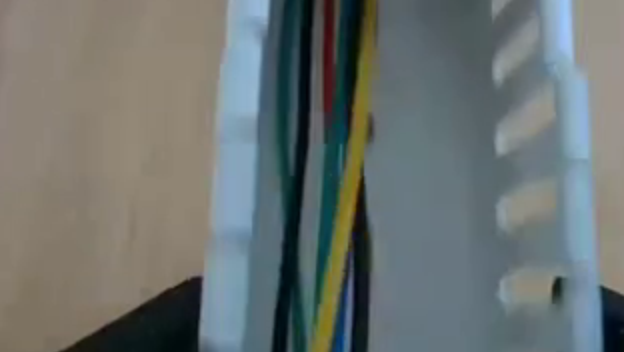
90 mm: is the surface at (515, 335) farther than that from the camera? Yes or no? yes
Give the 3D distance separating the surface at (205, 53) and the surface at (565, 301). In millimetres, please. approx. 94 mm
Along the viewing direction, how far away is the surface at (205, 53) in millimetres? approx. 147 mm
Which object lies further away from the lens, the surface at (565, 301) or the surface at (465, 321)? the surface at (465, 321)
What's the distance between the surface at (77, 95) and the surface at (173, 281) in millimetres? approx. 46 mm
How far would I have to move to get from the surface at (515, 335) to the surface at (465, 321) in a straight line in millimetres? approx. 11 mm
